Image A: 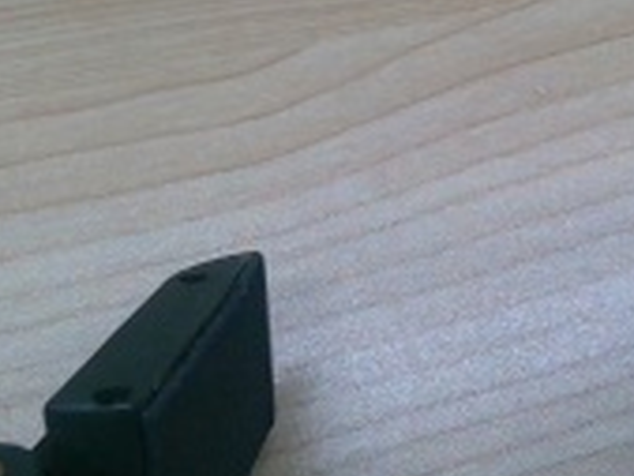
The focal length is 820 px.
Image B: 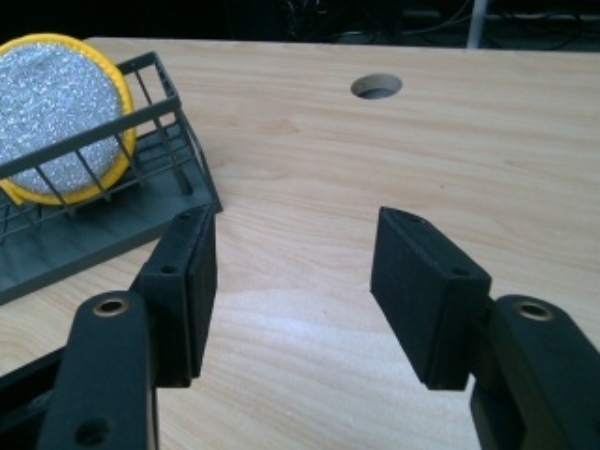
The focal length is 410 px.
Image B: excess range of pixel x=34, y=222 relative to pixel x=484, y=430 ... 209 mm
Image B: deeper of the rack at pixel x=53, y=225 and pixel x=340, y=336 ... the rack at pixel x=53, y=225
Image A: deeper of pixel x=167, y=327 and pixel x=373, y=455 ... pixel x=373, y=455
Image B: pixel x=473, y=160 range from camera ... 325 mm
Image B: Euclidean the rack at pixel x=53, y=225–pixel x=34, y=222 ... 32 mm
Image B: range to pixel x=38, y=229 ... 308 mm
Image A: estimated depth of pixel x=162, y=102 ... 139 mm
